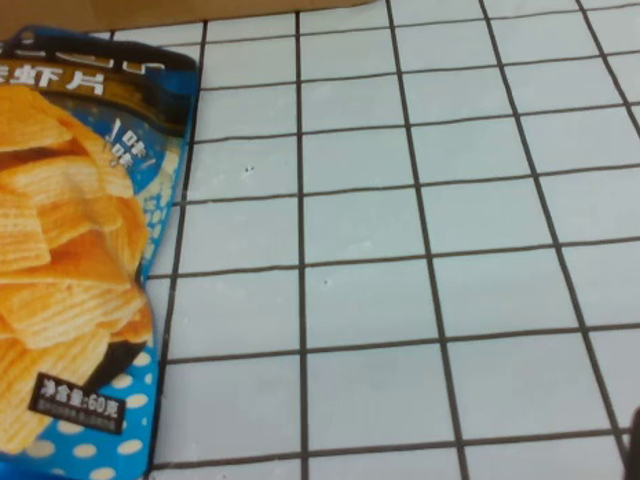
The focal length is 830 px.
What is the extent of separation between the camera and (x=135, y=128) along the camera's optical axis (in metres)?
0.35

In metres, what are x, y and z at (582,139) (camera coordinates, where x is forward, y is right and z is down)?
(0.348, 0.111, -0.042)

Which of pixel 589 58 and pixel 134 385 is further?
pixel 589 58

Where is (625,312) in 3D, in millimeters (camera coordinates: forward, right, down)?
(284, 105, 25)

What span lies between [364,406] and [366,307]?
0.04m

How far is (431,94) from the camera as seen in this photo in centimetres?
37.8

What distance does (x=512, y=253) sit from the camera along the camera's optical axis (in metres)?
0.31

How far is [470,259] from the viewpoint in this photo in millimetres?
307

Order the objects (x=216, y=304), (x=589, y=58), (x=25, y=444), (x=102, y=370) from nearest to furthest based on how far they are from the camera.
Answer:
(x=25, y=444) < (x=102, y=370) < (x=216, y=304) < (x=589, y=58)

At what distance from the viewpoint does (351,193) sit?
13.25 inches

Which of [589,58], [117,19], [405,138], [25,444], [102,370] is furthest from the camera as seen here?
[117,19]

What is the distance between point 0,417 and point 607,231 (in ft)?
0.71

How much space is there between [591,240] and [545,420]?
8.1cm

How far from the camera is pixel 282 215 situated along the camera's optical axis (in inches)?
13.03

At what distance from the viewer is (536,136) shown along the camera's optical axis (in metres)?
0.35

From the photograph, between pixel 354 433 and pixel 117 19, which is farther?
pixel 117 19

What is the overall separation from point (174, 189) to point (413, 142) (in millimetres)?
102

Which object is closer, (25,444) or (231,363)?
(25,444)

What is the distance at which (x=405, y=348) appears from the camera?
0.28m

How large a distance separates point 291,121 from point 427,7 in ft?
0.36

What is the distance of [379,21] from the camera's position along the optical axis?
1.387 feet

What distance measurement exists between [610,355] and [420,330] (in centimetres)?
6.3

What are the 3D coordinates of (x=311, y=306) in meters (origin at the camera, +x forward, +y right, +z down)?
(0.298, -0.003, 0.024)
